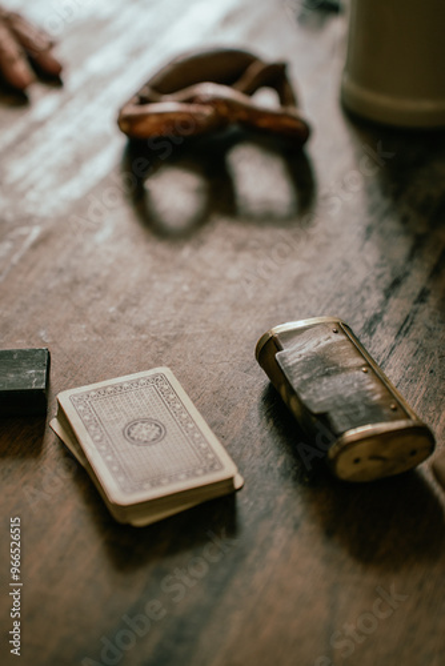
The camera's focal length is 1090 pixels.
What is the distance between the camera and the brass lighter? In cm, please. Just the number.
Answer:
48.9
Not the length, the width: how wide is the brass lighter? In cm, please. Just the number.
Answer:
4.4
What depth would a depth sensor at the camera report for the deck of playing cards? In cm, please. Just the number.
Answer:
49.3
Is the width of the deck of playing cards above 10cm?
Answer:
no
